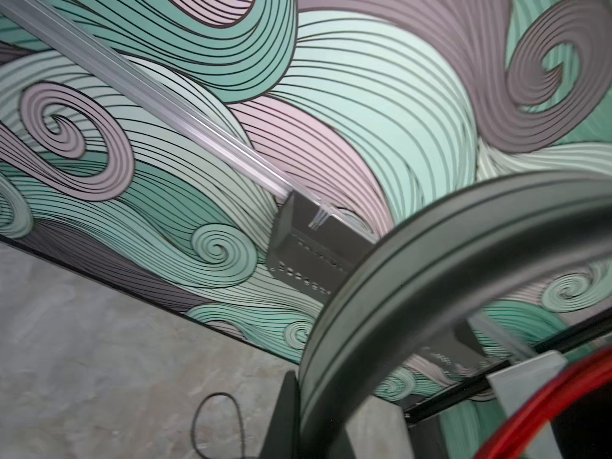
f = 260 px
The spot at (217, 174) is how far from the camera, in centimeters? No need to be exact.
43 cm
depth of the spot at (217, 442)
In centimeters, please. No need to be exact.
46 cm
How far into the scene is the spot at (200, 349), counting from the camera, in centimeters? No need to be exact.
55 cm
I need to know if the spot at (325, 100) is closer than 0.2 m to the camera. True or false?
false
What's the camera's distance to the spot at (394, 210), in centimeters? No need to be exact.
46 cm
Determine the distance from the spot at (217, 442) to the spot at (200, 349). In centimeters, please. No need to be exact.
16 cm
